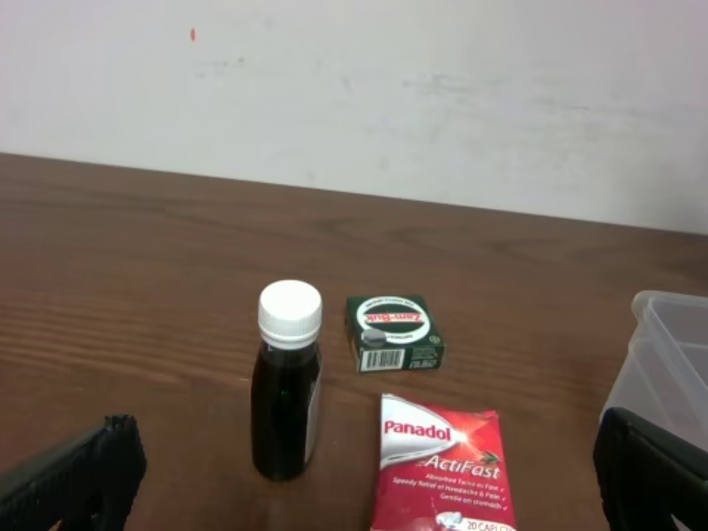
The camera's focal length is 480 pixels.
Would it be a mistake to describe the packet located at (444, 491) as being to the left of the bottle located at (286, 375) in this photo?
Answer: yes
To line the bottle located at (286, 375) up horizontally with the packet located at (444, 491) in the image, which way should it not slide, right or left?
Answer: left
If the robot must leave behind whichever item appears nearer the top of the photo, which of the bottle located at (286, 375) or the packet located at (444, 491) does it take?
Answer: the packet
